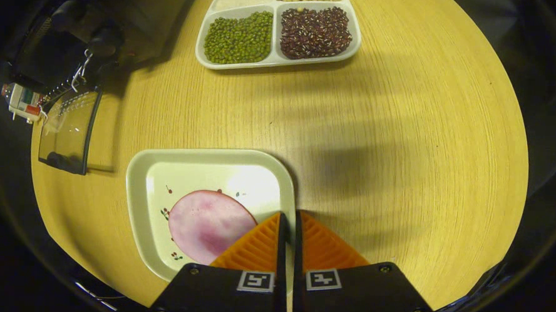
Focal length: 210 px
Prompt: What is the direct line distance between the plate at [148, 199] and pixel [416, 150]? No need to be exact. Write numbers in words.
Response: twenty-five centimetres

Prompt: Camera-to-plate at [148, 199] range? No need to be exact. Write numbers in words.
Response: sixteen centimetres

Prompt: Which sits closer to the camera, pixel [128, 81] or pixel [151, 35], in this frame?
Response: pixel [151, 35]

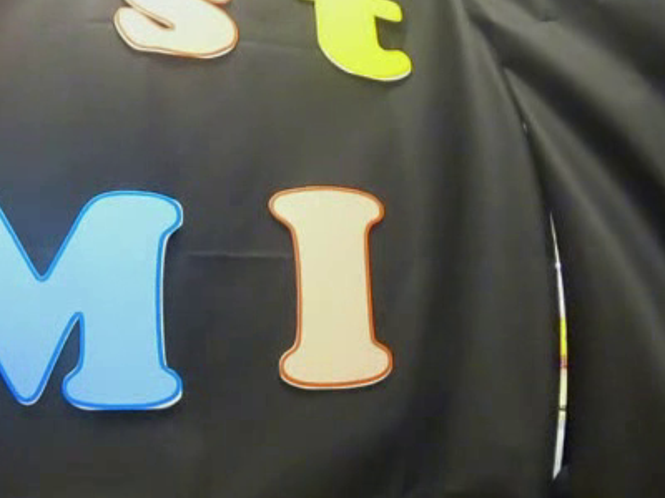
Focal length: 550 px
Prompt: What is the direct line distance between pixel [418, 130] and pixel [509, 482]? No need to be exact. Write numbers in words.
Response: sixty-three centimetres

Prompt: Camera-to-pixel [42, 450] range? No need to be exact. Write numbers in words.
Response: fifty centimetres

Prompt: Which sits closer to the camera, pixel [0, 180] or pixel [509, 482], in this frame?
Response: pixel [0, 180]

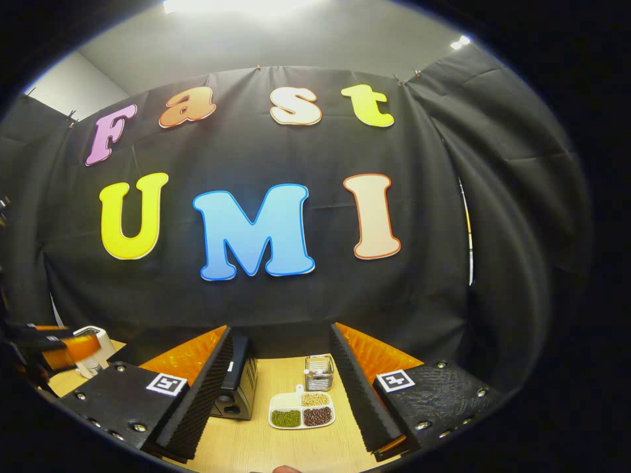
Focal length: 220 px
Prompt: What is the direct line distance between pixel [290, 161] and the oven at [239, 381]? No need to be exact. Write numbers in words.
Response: sixty-six centimetres

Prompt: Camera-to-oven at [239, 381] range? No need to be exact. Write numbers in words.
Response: twenty-nine centimetres

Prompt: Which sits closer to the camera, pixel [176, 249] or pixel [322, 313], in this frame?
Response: pixel [176, 249]

